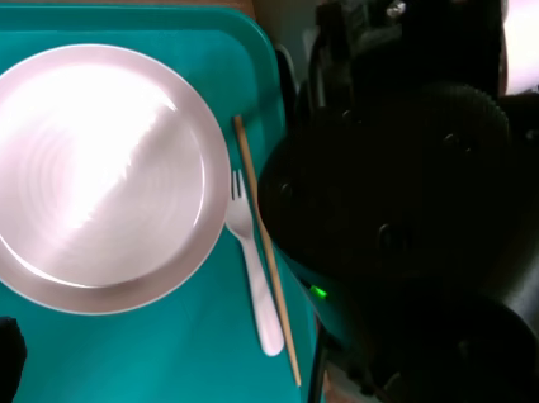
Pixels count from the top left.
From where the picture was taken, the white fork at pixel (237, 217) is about 33.4 cm away.
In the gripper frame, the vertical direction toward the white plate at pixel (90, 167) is down.
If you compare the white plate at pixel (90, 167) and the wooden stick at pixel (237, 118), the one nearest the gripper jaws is the white plate.
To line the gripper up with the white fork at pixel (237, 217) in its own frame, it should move 1.4 cm right and 9.2 cm down.
